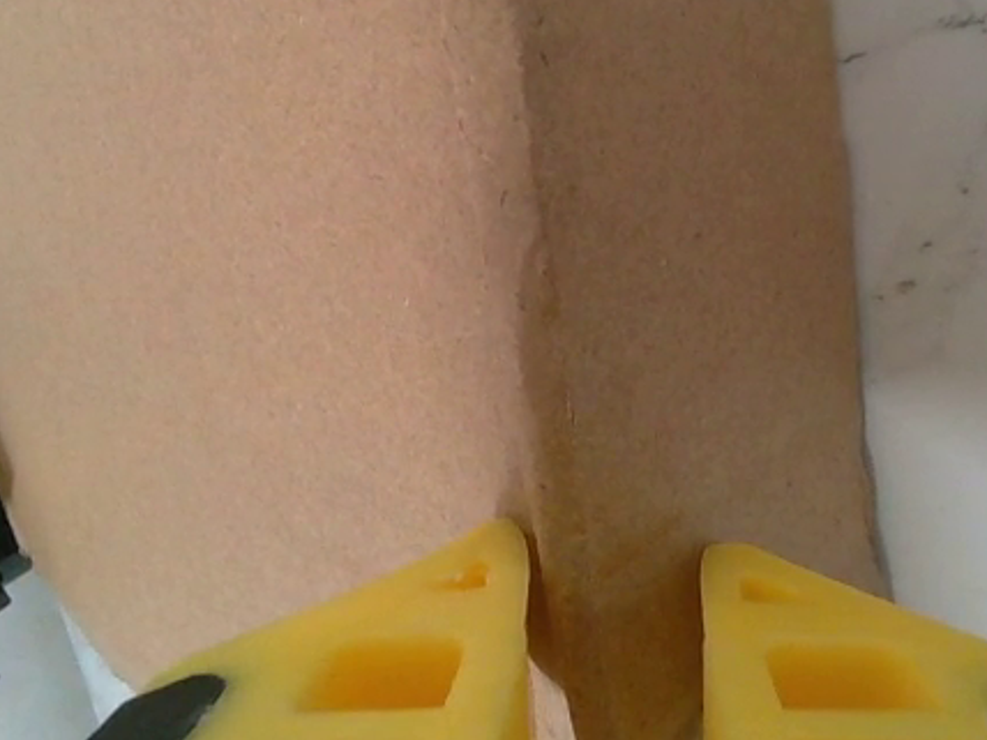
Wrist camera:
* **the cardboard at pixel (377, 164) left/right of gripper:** left
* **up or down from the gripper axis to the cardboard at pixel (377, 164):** up
